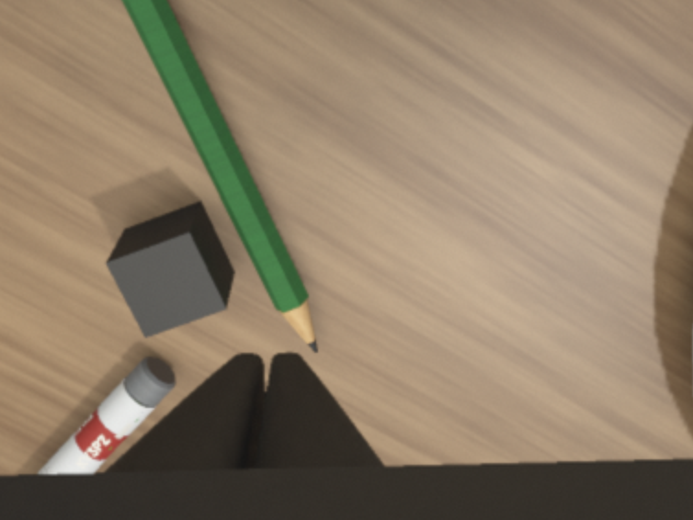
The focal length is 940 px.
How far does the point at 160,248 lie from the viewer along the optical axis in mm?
230

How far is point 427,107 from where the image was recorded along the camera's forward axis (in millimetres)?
239

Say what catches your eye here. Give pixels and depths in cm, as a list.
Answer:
- marker (114, 419): 26.3 cm
- pencil (171, 54): 22.4 cm
- cube (171, 269): 23.2 cm

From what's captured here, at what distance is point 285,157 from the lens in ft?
0.802

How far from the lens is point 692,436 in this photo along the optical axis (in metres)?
0.282

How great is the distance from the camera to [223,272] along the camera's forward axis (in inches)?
9.68

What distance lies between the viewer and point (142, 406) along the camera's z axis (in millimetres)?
261

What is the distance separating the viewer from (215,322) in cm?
26.4

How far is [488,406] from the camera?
0.277m
